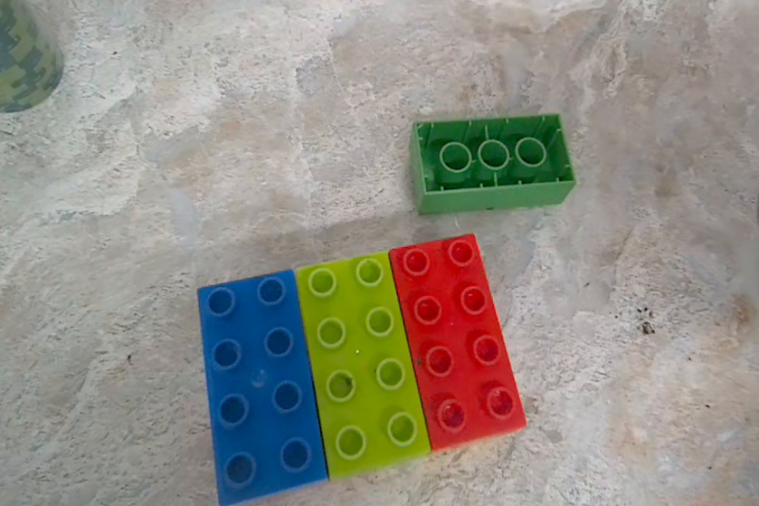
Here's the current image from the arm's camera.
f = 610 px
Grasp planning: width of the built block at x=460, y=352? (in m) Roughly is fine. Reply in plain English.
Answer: The built block at x=460, y=352 measures 0.03 meters across.
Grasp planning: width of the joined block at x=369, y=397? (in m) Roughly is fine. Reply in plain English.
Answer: The joined block at x=369, y=397 measures 0.03 meters across.
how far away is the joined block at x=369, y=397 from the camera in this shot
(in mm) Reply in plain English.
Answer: The joined block at x=369, y=397 is at a depth of 186 millimeters.
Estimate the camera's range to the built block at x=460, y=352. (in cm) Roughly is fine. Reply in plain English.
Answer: From where the picture was taken, the built block at x=460, y=352 is about 20 centimeters away.
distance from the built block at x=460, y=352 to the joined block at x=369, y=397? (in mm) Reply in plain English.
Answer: The Euclidean distance from the built block at x=460, y=352 to the joined block at x=369, y=397 measures 32 millimeters.
